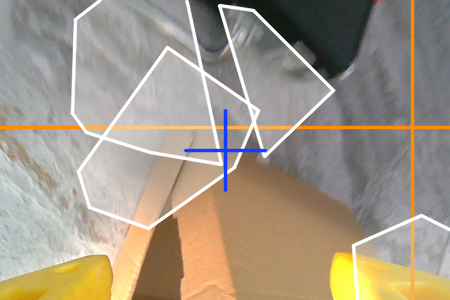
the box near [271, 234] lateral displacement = 34 mm to the right.
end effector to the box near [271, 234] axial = 79 mm.
